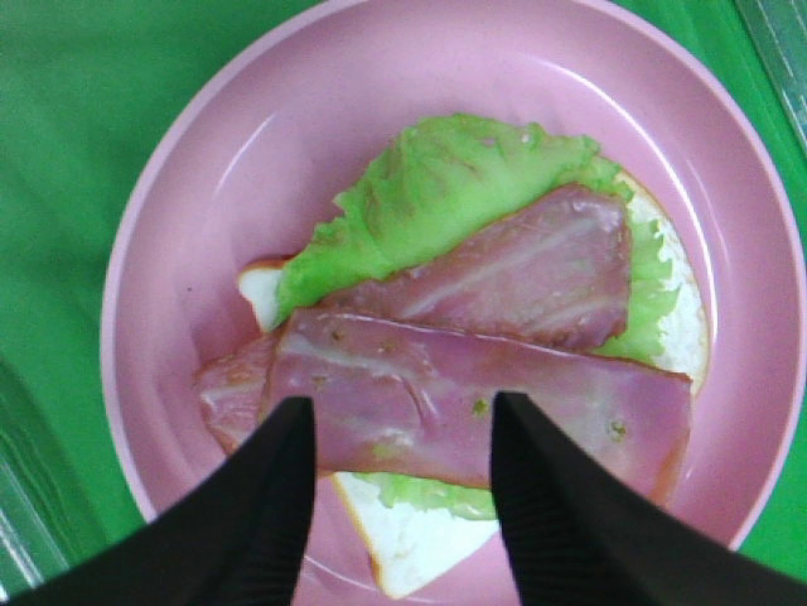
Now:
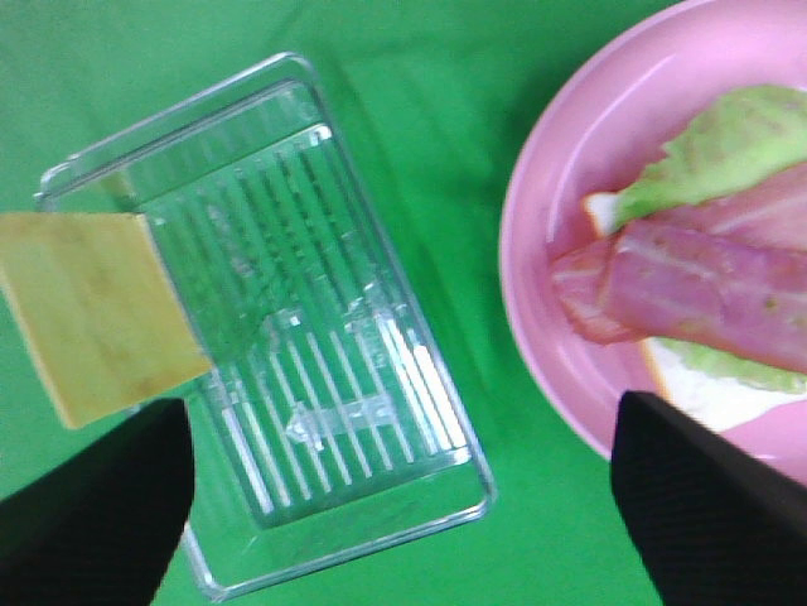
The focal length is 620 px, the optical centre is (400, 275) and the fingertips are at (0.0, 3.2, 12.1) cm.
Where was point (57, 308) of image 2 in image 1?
out of view
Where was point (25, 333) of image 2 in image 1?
out of view
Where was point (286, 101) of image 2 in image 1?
out of view
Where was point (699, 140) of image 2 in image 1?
[381, 189]
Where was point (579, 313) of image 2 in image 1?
[239, 446]
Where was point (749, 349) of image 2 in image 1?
[457, 470]
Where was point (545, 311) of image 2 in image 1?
[193, 445]
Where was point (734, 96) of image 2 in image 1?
[422, 129]
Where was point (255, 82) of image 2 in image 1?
out of view
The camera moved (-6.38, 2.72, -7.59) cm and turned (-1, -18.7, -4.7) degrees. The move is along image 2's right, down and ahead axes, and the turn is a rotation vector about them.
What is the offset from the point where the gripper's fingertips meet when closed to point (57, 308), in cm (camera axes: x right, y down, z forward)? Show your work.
Same point in image 1: out of view, so can't triangulate
Depth ≈ 25.2 cm
Right of the camera = (x − centre x) × depth ÷ focal length = (57 − 400) × 25.2 ÷ 620 = -13.9 cm
Down from the camera = (y − centre y) × depth ÷ focal length = (308 − 275) × 25.2 ÷ 620 = 1.3 cm
Offset = (right, down, depth) − fingertips = (-13.9, 1.3, 25.2) − (0.0, 3.2, 12.1) = (-13.9, -1.9, 13.1) cm
Is that point where the fingertips would close? no
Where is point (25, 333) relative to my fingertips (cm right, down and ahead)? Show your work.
Same point in image 1: out of view, so can't triangulate
Depth ≈ 23.8 cm
Right of the camera ≈ -14.2 cm
Down from the camera ≈ 2.2 cm
Offset = (right, down, depth) − fingertips = (-14.2, 2.2, 23.8) − (0.0, 3.2, 12.1) = (-14.2, -1.0, 11.7) cm
Is that point where the fingertips would close? no
